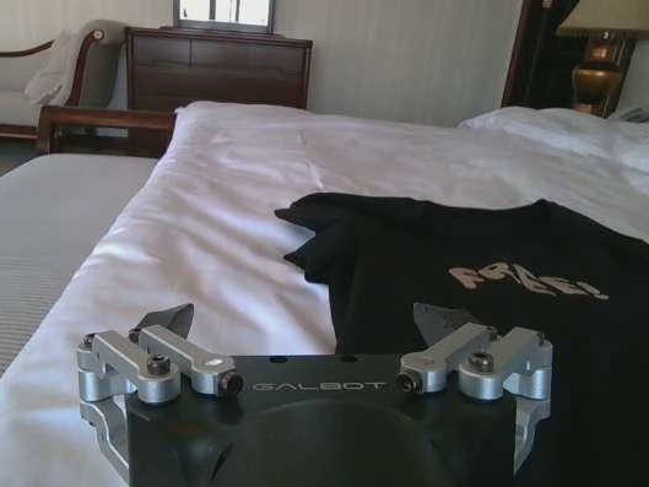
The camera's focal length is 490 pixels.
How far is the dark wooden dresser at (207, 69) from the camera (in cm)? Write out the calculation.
True size ~ 112.7 cm
Endpoints: (128, 69), (308, 69)
Apparent size = 308 - 128 = 180 px
Depth = focal length * true size / apparent size = 490 * 112.7 / 180 = 306.8 cm
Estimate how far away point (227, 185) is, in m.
0.795
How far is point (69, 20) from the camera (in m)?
3.330
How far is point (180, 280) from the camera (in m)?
0.466
